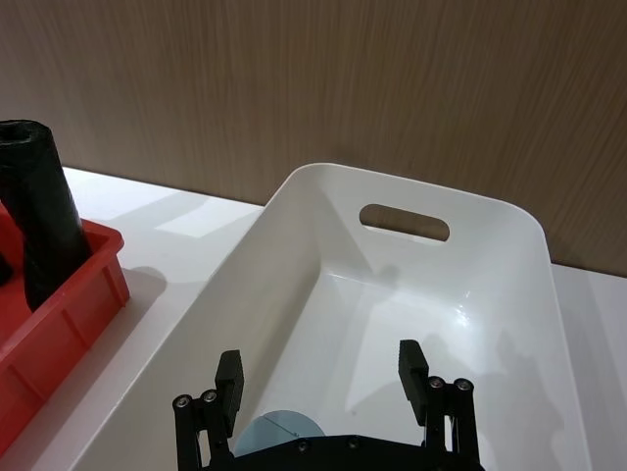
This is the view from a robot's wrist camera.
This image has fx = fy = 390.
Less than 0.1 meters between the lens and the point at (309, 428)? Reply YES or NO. NO
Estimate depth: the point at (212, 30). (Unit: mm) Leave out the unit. 364
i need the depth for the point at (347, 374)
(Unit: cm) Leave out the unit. 31.3
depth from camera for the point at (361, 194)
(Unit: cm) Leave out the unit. 33.7
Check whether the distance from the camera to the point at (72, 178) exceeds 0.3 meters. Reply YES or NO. YES
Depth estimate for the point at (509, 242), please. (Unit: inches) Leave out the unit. 12.0
